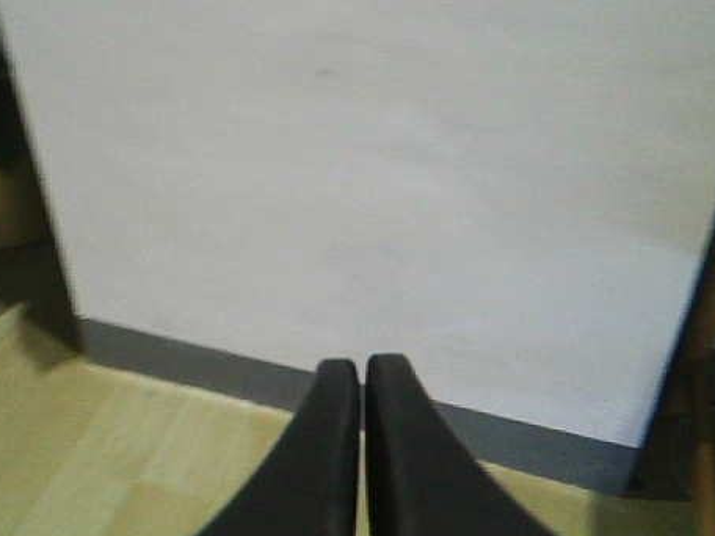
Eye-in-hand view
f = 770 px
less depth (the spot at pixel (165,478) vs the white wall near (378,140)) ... white wall near (378,140)
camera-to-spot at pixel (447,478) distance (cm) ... 8.4
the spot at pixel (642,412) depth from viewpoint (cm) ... 110.6
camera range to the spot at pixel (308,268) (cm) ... 110.5
